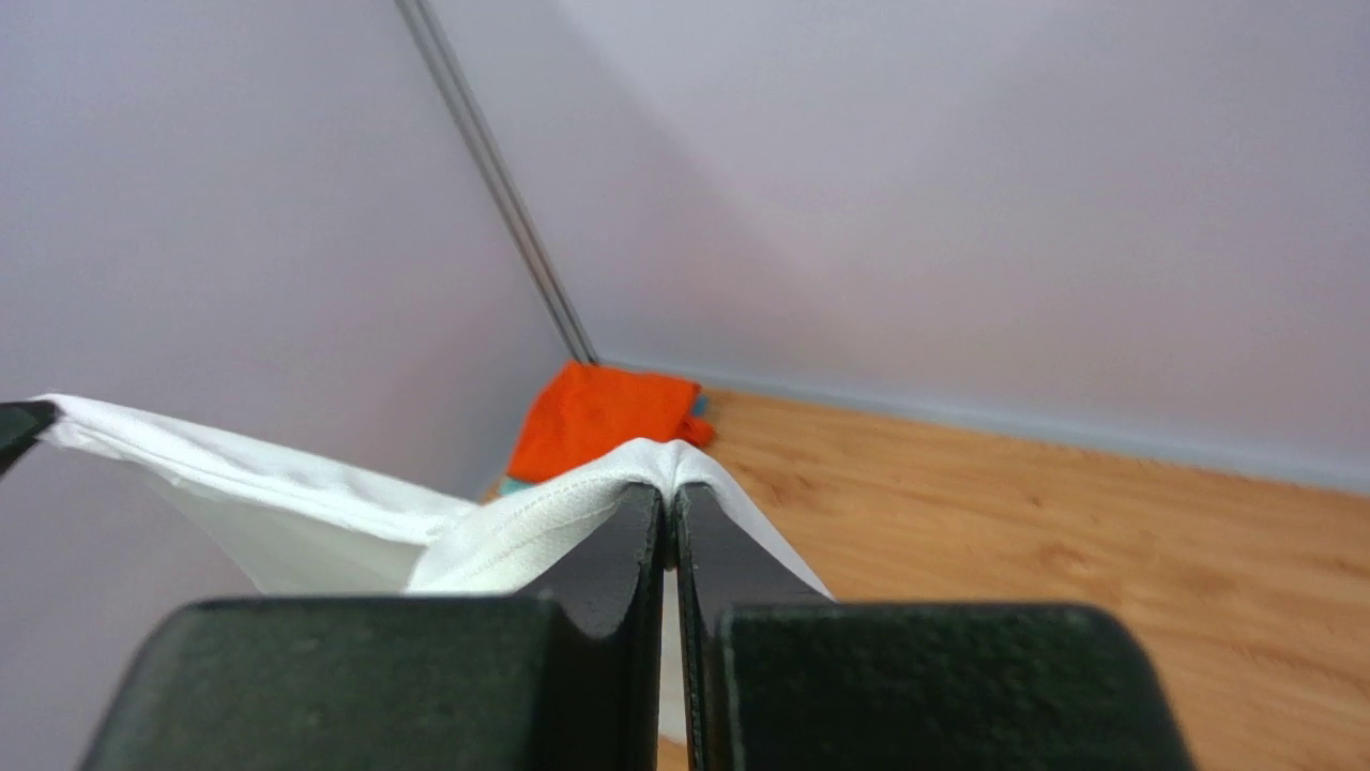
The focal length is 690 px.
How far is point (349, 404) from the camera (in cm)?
87.6
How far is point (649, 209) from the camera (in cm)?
90.2
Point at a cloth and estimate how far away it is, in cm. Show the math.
Location: (602, 405)
Opposite edges: (522, 429), (699, 389)
Span in the image = √((699 - 522)² + (429 - 389)²) = 181 px
Actual span ≈ 25.1 cm
Distance = focal length × actual span / span in the image = 690 × 25.1 / 181 = 95.7 cm
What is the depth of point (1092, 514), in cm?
70.5
